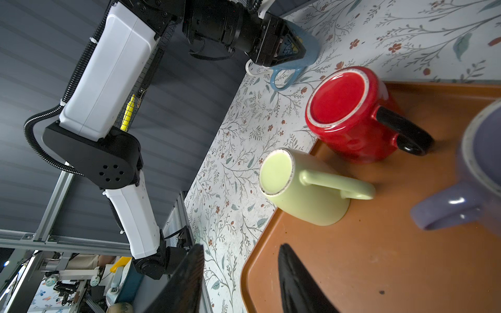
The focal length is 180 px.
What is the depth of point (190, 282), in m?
0.080
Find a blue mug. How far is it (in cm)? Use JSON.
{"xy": [314, 49], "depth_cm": 36.2}
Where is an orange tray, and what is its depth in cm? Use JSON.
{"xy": [385, 266], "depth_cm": 18.1}
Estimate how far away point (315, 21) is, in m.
0.427
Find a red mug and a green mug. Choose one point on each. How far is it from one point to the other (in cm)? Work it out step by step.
Red mug: pixel (355, 119), depth ≈ 17.4 cm
Green mug: pixel (300, 183), depth ≈ 18.8 cm
Difference in the image plane ≈ 8.0 cm
Depth difference = 18.8 - 17.4 = 1.4 cm
Total distance = √(difference in the image plane² + depth difference²) = √(8.0² + 1.4²) = 8.1 cm
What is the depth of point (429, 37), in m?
0.225
